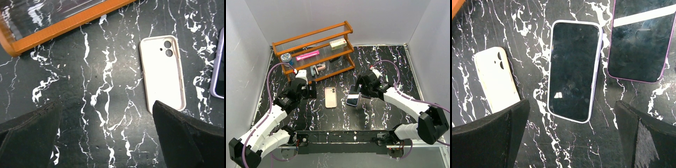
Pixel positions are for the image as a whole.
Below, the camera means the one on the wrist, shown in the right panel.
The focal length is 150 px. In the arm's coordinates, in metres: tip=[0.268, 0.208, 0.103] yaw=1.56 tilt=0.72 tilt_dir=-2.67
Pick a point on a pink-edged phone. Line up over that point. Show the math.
Pink-edged phone: pixel (640, 38)
Where the gripper would land: (593, 85)
Error right in the image ~ 0.058 m
Error up in the image ~ 0.065 m
Image right, in the arm's axes = (cos(yaw), sin(yaw)) = (cos(1.56), sin(1.56)) = (0.011, 1.000)
Image up, in the arm's axes = (-sin(yaw), cos(yaw)) = (-1.000, 0.011)
Move = error right * image right + error up * image up = 0.058 * (0.011, 1.000) + 0.065 * (-1.000, 0.011) = (-0.064, 0.059) m
Goal = tip + move = (0.268, 0.208) + (-0.064, 0.059) = (0.204, 0.267) m
Distance to move = sqrt((-0.064)**2 + 0.059**2) = 0.087 m
Lined up before the move (within 0.02 m)? 0.087 >= 0.02, so no
